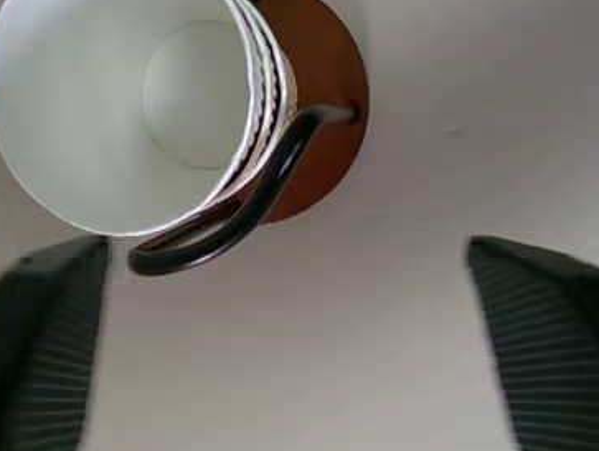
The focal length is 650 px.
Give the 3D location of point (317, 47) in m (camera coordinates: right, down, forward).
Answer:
(0.007, -0.072, 0.263)

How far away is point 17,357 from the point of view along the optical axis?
6.3cm

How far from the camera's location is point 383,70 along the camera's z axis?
0.879 feet

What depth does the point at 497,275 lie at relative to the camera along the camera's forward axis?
0.100 metres

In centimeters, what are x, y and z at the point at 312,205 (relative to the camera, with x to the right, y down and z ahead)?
(0.5, -0.9, 28.1)

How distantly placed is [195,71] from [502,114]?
126 mm

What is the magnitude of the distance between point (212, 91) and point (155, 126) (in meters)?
0.030

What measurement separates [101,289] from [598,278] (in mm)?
67

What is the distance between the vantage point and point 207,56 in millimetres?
274

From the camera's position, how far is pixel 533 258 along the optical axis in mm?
92

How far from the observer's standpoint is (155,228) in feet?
0.545

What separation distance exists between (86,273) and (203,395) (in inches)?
9.44

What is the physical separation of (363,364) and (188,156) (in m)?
0.120

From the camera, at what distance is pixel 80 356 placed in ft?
0.266

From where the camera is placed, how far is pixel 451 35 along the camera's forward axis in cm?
26.2

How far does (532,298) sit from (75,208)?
0.426ft

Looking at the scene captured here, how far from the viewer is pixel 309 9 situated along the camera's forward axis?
26.0cm

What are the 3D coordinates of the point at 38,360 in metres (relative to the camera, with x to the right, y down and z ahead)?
(-0.027, 0.014, 0.066)
